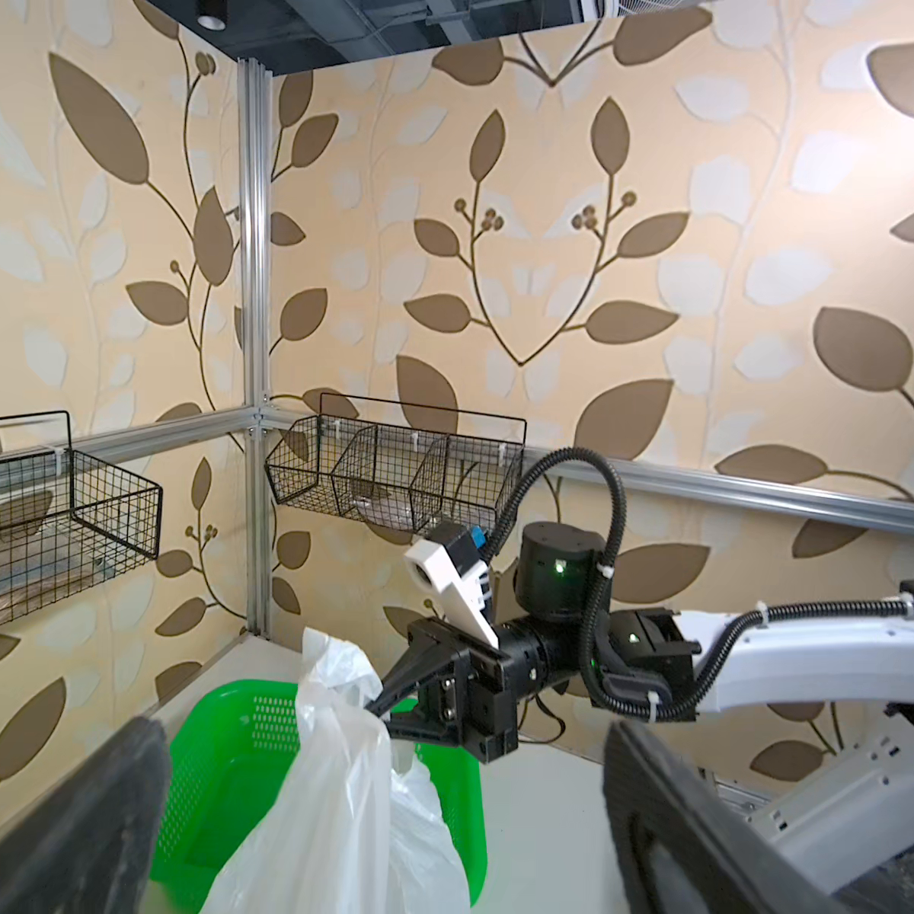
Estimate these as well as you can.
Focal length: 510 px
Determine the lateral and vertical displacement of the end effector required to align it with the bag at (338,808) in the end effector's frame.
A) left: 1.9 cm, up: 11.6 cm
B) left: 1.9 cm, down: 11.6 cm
B)
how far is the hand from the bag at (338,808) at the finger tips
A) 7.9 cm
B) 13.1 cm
B)
